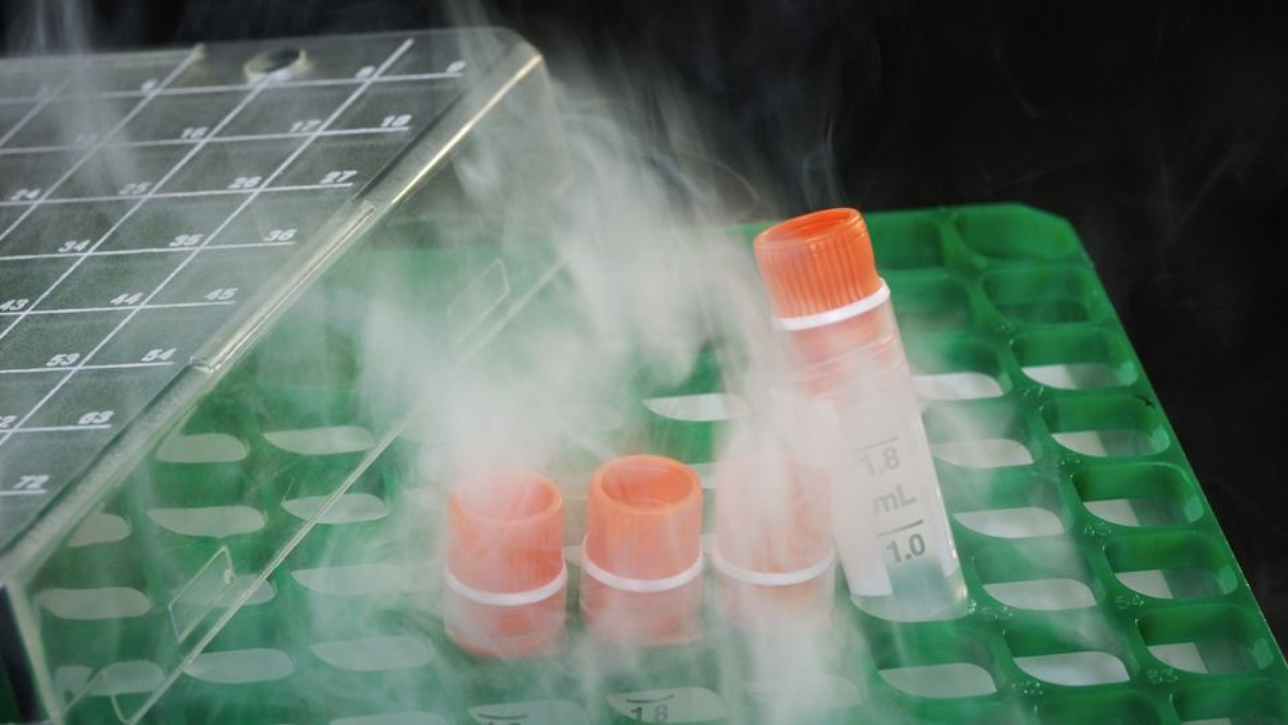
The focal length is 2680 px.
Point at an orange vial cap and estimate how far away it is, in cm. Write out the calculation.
Pixel: (817, 263)
Edges: (761, 274), (871, 251)
Span in the image = √((871 − 761)² + (274 − 251)²) = 112 px
True span ≈ 1.2 cm
Depth = focal length × true span / span in the image = 2680 × 1.2 / 112 = 28.7 cm
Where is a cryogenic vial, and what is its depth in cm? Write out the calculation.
Pixel: (864, 411)
Edges: (808, 214), (925, 616)
Span in the image = √((925 − 808)² + (616 − 214)²) = 419 px
True span ≈ 4.5 cm
Depth = focal length × true span / span in the image = 2680 × 4.5 / 419 = 28.8 cm
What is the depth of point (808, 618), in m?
0.293
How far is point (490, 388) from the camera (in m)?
0.331
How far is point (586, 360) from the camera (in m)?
0.339
